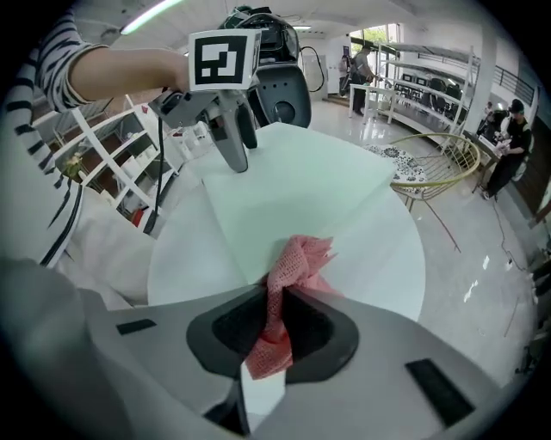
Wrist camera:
Between the point at (292, 210) and the point at (282, 295), the one that comes first in depth is the point at (282, 295).
Between the point at (291, 197) and the point at (339, 119), the one that comes first in depth is the point at (291, 197).
Between the point at (348, 186) and the point at (170, 183), the one that comes first in depth is the point at (348, 186).
